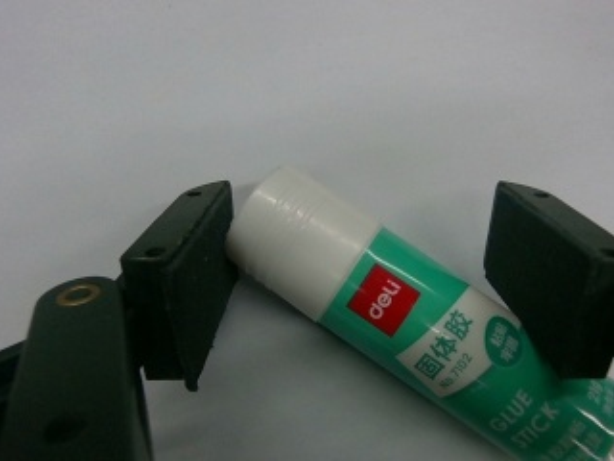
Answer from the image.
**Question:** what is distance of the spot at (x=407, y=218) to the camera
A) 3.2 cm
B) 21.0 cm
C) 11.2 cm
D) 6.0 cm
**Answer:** C) 11.2 cm

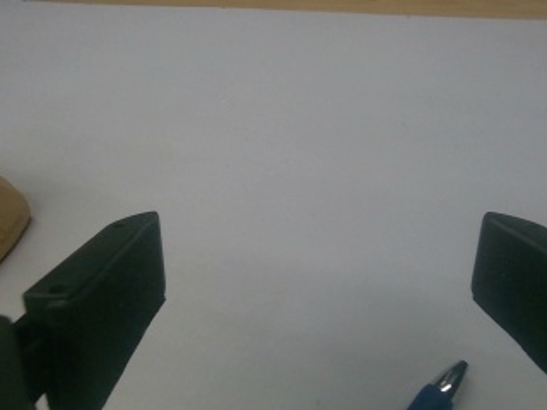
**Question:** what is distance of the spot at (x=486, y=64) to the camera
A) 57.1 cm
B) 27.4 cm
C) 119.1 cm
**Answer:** B) 27.4 cm

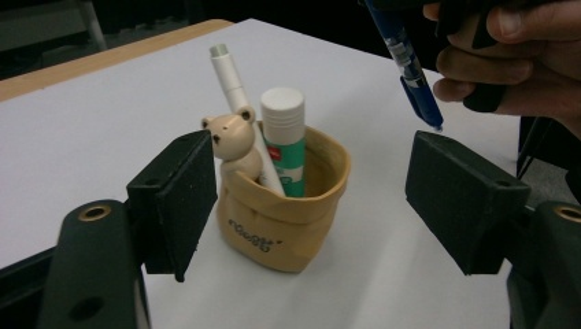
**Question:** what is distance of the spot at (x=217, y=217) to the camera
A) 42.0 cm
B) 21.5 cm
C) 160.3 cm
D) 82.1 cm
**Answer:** B) 21.5 cm

